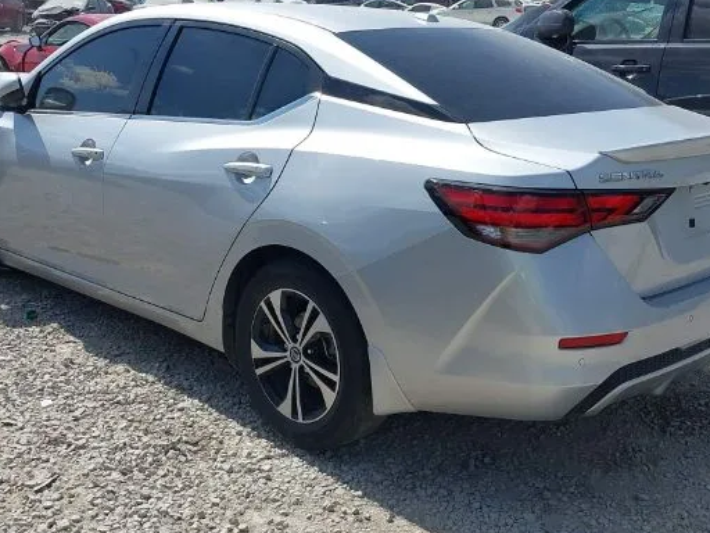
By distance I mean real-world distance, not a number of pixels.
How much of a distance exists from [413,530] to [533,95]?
65.3 inches

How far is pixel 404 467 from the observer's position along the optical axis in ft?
11.9

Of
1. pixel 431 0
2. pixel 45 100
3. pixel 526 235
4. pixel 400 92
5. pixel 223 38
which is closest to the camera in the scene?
pixel 526 235

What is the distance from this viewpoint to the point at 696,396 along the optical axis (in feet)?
14.0

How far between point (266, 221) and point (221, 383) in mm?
1039

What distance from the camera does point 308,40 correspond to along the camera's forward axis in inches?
149

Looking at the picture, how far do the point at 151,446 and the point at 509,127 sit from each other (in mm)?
1777

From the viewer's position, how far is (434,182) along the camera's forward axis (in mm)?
3075

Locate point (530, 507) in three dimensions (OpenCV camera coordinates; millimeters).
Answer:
(602, 825, 3367)

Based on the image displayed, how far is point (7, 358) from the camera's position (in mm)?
4511

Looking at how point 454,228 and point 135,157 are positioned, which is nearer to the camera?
point 454,228

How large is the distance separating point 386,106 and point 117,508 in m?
1.65

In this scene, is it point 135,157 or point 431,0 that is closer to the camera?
point 135,157

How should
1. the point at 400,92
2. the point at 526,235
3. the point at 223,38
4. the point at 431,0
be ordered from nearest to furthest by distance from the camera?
the point at 526,235, the point at 400,92, the point at 223,38, the point at 431,0

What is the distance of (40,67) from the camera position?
503 cm

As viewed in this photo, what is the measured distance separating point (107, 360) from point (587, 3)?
14.3 feet

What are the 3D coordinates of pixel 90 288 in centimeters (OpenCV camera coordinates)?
(-124, 10, 460)

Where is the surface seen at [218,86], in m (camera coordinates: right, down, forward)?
(-0.56, -0.74, 4.01)

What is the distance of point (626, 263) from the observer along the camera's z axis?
3.04 meters

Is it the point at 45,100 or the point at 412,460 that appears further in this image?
the point at 45,100

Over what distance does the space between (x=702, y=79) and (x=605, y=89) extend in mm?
2545

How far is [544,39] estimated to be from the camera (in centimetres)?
673

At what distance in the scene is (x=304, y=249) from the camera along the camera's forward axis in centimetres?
340
